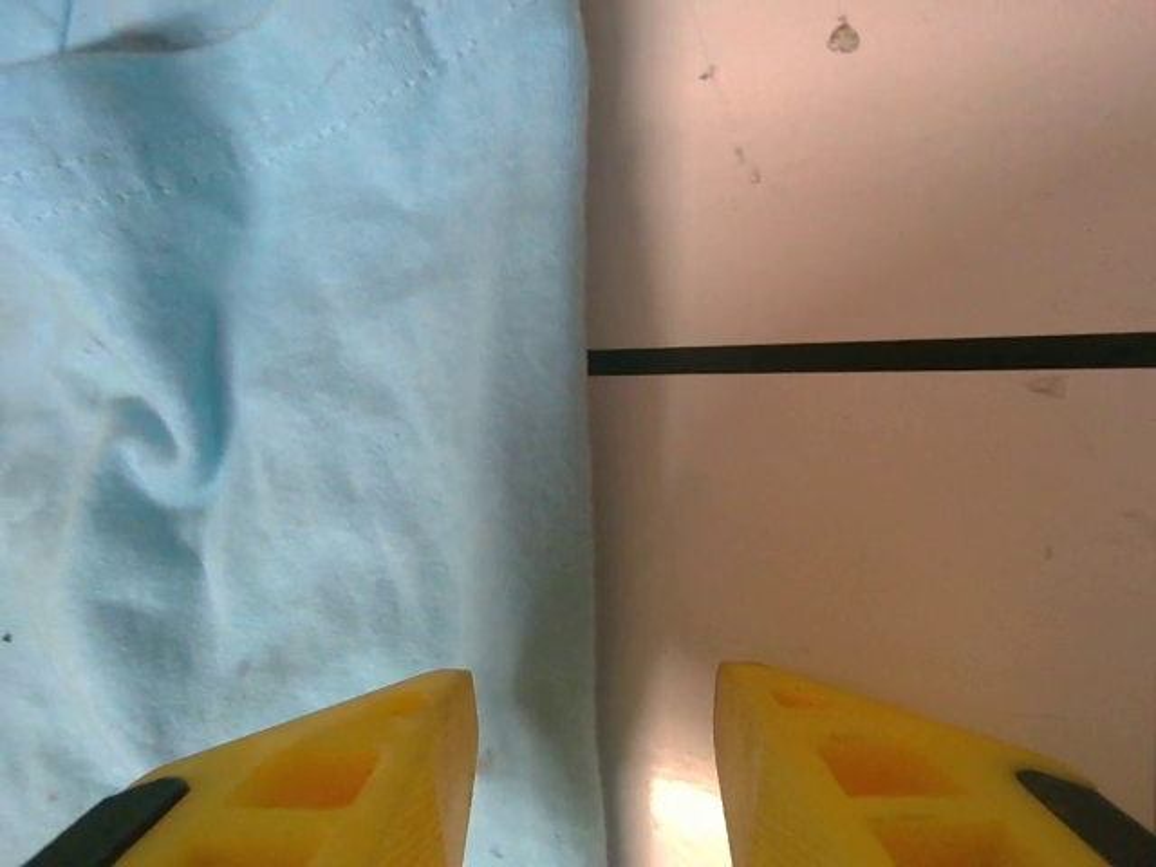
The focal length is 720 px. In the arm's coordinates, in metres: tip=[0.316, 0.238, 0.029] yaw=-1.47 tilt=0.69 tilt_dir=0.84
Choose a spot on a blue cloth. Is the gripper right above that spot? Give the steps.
Blue cloth: at (295, 486)
Going straight down, the gripper lands at: (646, 671)
Offset right in the image ~ -0.068 m
Offset up in the image ~ 0.028 m
Image right, in the arm's axes = (cos(yaw), sin(yaw)) = (cos(-1.47), sin(-1.47)) = (0.101, -0.995)
Image up, in the arm's axes = (-sin(yaw), cos(yaw)) = (0.995, 0.101)
Move = offset right * image right + offset up * image up = -0.068 * (0.101, -0.995) + 0.028 * (0.995, 0.101) = (0.021, 0.070) m
Goal = tip + move = (0.316, 0.238) + (0.021, 0.070) = (0.337, 0.308) m
Length of the move = sqrt(0.021**2 + 0.070**2) = 0.073 m
Lined up (within 0.02 m)? 0.073 >= 0.02, so no
